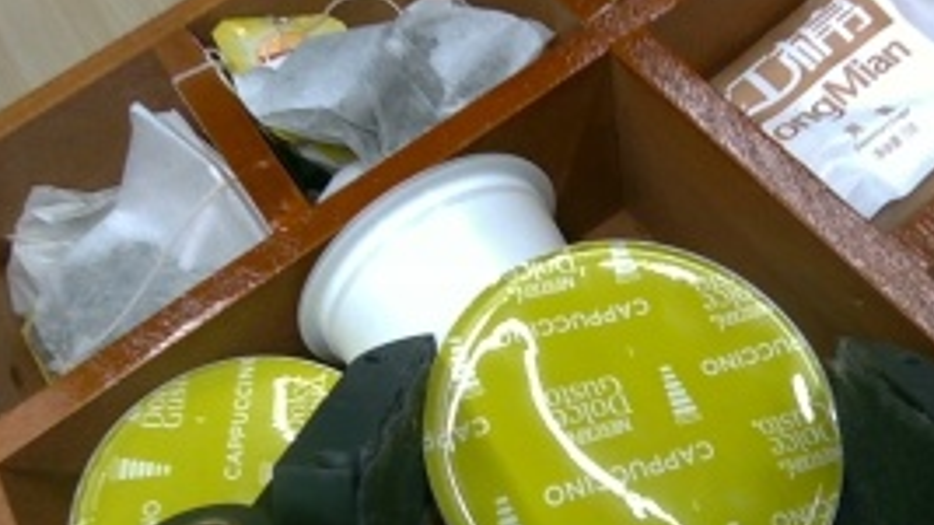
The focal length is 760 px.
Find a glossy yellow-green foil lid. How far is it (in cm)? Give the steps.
Position in the image: (634, 463)
Opposite edges: (428, 442), (837, 442)
Size in pixels = 837 - 428 = 409 px
Actual size: about 4.6 cm
Distance from the camera = focal length * actual size / size in pixels = 760 * 4.6 / 409 = 8.5 cm
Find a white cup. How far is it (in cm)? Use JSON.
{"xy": [460, 225], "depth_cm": 12.1}
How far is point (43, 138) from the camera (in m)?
0.146
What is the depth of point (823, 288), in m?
0.119
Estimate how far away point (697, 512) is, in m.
0.080
